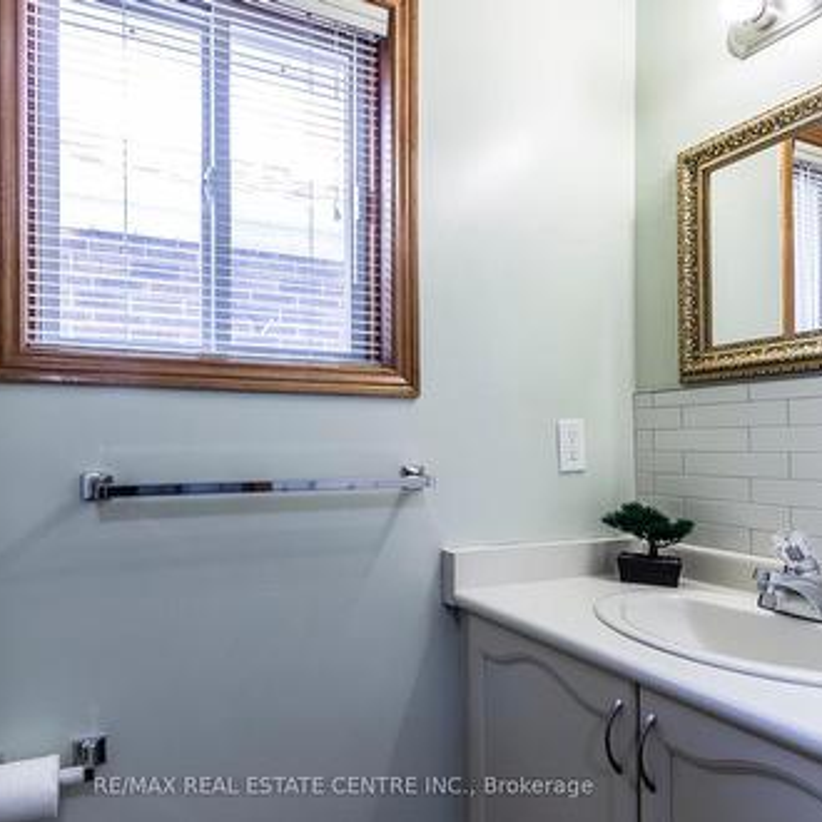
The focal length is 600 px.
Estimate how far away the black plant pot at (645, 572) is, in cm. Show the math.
Opposite edges: (616, 565), (682, 571)
Actual size ≈ 13.9 cm
Size in pixels = √((682 − 616)² + (571 − 565)²) = 66 px
Distance = focal length × actual size / size in pixels = 600 × 13.9 / 66 = 126.4 cm
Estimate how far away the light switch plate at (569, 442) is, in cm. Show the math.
Opposite edges: (570, 418), (572, 473)
Actual size ≈ 12.9 cm
Size in pixels = √((572 − 570)² + (473 − 418)²) = 55 px
Distance = focal length × actual size / size in pixels = 600 × 12.9 / 55 = 140.7 cm
